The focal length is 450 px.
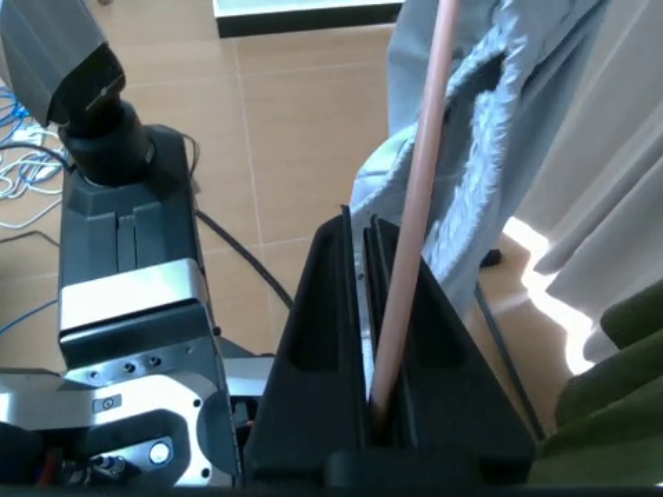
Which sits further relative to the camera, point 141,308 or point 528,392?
point 528,392

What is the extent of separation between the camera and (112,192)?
0.51m

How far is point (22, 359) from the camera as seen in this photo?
3.643ft

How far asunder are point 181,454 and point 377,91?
156.3 cm

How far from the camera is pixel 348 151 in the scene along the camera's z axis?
1545 millimetres

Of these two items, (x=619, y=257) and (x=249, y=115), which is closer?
(x=619, y=257)

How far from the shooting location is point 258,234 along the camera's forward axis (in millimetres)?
1367

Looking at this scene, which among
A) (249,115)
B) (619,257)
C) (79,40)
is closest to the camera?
(79,40)

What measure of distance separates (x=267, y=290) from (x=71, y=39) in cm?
93.6

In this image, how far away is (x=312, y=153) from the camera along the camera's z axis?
5.060 feet

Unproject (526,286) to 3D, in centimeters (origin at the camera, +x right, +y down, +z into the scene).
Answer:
(50.3, 9.8, 116.4)

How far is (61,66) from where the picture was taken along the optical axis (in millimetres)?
374

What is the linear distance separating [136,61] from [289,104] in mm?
722

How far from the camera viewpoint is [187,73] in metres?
1.80

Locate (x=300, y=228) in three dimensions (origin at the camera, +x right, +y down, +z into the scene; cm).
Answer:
(-9.6, -6.1, 137.3)

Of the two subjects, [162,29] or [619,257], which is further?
[162,29]

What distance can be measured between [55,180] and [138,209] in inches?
44.52

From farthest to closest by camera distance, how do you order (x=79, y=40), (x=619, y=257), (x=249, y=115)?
(x=249, y=115) > (x=619, y=257) > (x=79, y=40)

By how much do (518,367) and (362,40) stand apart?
1438 millimetres

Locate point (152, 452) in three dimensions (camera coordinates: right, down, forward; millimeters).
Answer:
(-157, 179, 391)

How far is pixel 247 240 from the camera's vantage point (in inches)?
53.33

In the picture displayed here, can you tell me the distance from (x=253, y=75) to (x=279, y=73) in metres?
0.10

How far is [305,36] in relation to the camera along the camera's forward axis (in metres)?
1.91
